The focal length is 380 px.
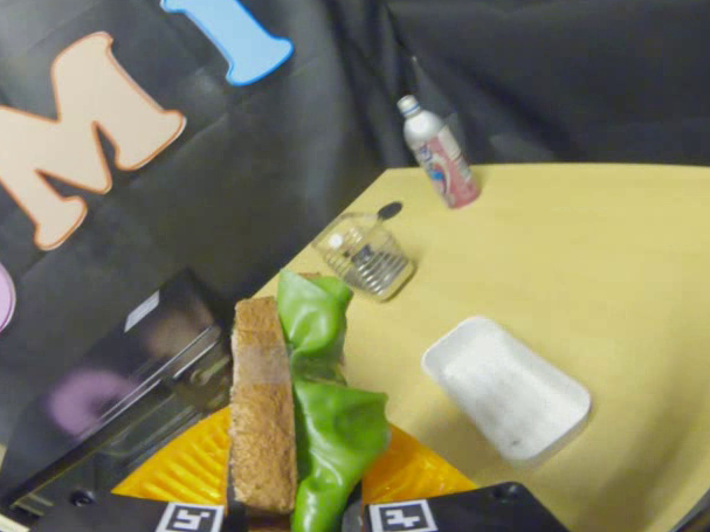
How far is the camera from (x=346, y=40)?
725 mm

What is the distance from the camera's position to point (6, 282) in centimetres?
47.0

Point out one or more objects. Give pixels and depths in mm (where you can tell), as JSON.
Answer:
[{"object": "black toaster oven", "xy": [114, 399]}, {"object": "wooden table", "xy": [628, 282]}, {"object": "white tray", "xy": [505, 387], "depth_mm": 288}, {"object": "sandwich", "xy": [289, 399], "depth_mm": 96}, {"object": "clear glass container", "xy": [365, 256]}, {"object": "bottle", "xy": [438, 153], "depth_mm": 497}]

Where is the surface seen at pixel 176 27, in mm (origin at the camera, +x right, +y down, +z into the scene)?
(-320, -523, 533)

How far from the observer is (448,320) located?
1.326ft

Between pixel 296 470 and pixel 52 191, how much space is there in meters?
0.671

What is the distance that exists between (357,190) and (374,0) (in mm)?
559

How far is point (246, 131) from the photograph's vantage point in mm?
666

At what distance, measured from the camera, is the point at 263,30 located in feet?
2.063

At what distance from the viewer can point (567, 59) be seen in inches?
23.05

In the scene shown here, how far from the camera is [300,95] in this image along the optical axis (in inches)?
27.69

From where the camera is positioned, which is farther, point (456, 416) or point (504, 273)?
point (504, 273)

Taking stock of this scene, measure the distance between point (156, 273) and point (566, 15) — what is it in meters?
0.979

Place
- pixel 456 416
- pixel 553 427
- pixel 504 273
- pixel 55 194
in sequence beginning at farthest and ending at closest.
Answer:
1. pixel 55 194
2. pixel 504 273
3. pixel 456 416
4. pixel 553 427

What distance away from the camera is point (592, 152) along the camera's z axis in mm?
742

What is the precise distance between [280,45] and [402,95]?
0.332 m

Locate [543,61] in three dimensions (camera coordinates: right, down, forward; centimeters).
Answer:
(42.2, -48.1, 63.2)

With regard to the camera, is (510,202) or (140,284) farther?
(140,284)
